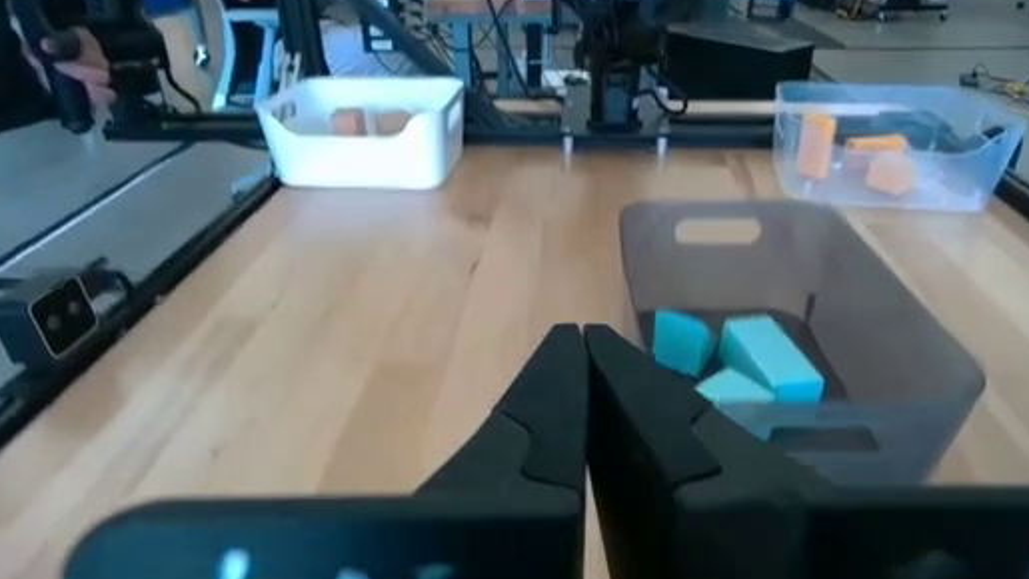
The camera sees the orange block at pixel (818, 122) at a depth of 0.614 metres.
The length of the small teal block at pixel (760, 350) is about 0.066 metres.
In this image, the depth of the small teal block at pixel (760, 350) is roughly 0.366 metres.
